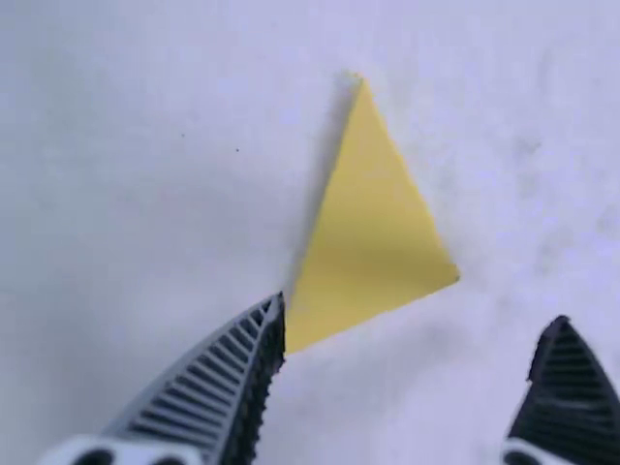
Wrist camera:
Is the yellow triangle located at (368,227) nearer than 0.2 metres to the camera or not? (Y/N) Y
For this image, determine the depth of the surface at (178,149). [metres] 0.146 metres
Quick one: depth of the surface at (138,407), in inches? 3.3 inches
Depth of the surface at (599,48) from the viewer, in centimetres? 12.3 centimetres
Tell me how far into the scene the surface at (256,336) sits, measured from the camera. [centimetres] 10.5 centimetres
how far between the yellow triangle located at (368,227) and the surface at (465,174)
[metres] 0.034 metres
